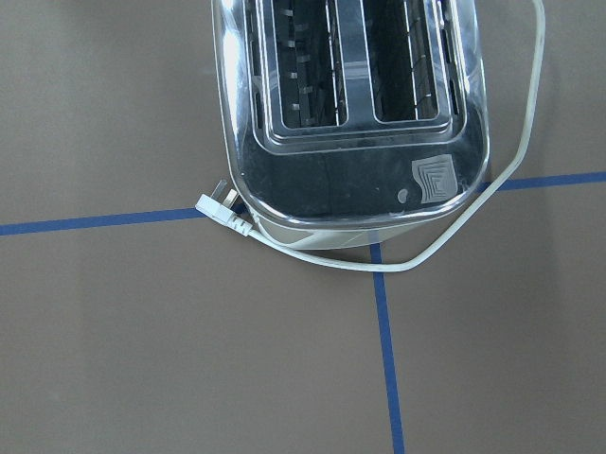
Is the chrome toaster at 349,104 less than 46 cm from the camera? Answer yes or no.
yes
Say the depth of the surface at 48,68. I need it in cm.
Approximately 44.2 cm.
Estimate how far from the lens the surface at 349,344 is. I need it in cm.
41.6 cm.
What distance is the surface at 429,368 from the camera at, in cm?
Roughly 41.5 cm.
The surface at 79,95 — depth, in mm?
Roughly 439 mm.
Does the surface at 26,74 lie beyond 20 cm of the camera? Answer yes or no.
yes
